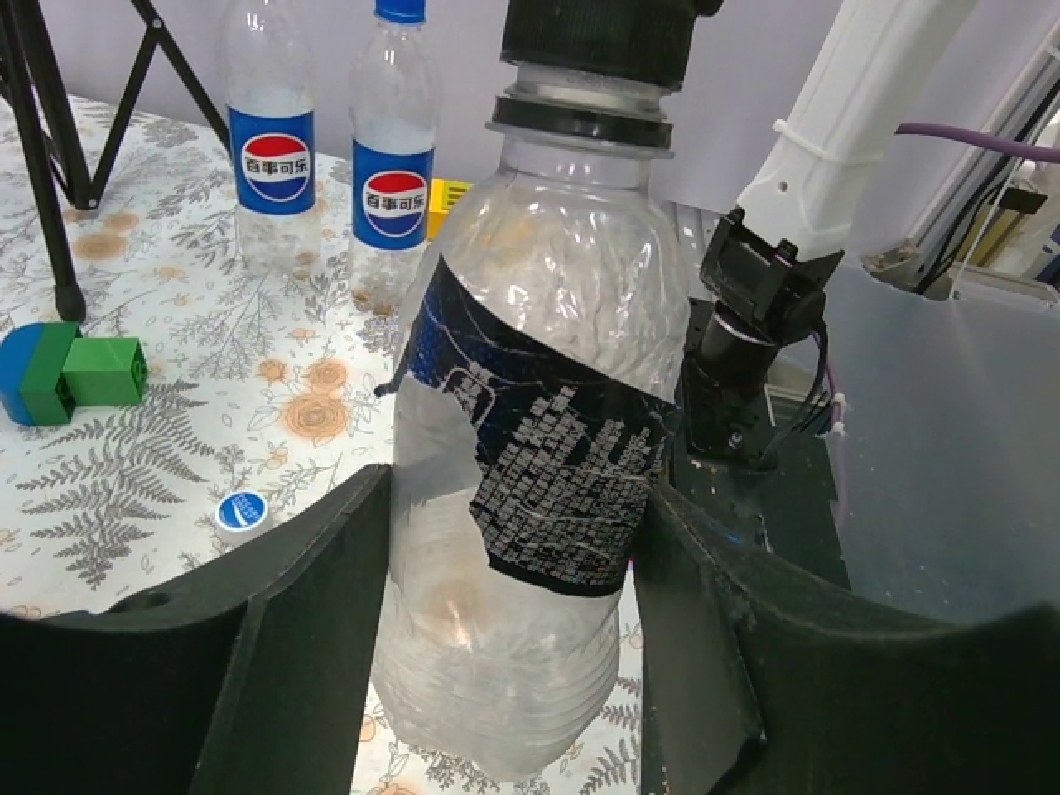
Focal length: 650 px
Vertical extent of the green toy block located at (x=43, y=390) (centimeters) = 3.2
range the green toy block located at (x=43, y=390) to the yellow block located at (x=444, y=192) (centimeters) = 38.2
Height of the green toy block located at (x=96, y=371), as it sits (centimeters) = 3.2
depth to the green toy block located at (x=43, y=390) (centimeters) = 38.5
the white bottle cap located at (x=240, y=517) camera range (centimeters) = 36.7
